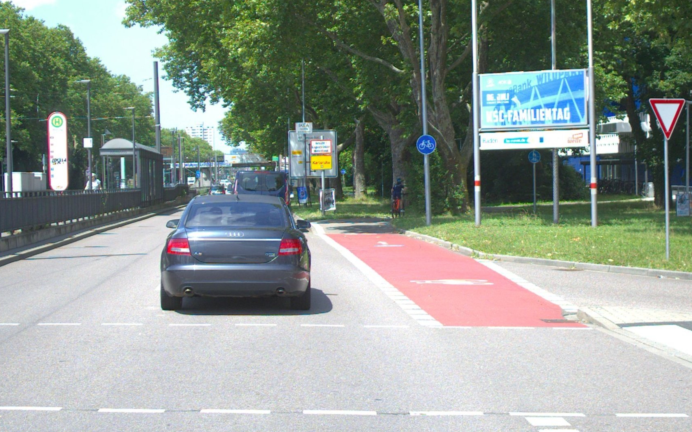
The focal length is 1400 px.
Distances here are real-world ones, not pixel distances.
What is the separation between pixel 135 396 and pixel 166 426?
4.60 feet

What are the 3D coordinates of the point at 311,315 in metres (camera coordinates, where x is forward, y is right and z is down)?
(16.40, -0.40, 1.16)

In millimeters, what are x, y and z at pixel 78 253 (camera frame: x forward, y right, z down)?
(29085, -5572, 777)

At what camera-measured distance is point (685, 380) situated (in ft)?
36.9

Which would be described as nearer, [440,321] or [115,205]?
[440,321]

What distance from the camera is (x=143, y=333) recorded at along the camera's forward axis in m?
14.3

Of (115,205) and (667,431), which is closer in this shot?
(667,431)

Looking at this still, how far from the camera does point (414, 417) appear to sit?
31.0 feet

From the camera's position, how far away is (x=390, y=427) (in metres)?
8.79

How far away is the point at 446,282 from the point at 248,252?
272 inches

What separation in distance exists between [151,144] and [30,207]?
112ft

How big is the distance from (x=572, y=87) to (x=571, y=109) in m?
0.61

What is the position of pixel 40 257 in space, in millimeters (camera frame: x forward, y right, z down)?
(27279, -5961, 811)

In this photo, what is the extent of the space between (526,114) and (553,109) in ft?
2.45

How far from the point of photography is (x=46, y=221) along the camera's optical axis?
110ft

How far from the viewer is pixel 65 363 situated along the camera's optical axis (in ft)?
38.6

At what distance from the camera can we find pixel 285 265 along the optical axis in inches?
629

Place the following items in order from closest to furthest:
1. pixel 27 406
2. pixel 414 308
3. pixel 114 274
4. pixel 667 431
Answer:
pixel 667 431 → pixel 27 406 → pixel 414 308 → pixel 114 274

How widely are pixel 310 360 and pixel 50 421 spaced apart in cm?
362

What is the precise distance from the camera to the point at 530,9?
49.4 meters

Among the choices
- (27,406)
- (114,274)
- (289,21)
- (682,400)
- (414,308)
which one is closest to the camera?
(27,406)

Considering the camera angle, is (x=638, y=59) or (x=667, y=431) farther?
(x=638, y=59)

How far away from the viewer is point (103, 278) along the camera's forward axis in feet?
72.8
